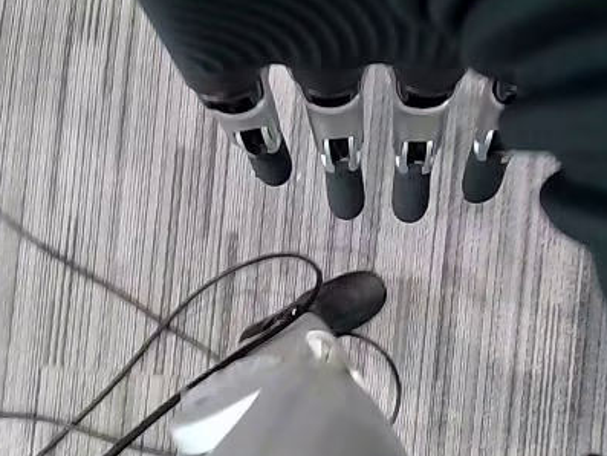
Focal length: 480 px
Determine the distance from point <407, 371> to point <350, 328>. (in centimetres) My estimate is 8.5 centimetres.
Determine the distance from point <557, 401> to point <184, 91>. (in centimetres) My estimate is 54.9 centimetres.
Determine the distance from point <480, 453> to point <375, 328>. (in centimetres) My estimate is 19.2 centimetres.
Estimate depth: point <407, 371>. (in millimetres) I'd say 514 millimetres.
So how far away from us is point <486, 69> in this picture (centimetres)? Point <486, 69> sits about 6.3 centimetres away.
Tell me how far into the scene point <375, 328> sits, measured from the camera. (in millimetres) Close to 524 millimetres.
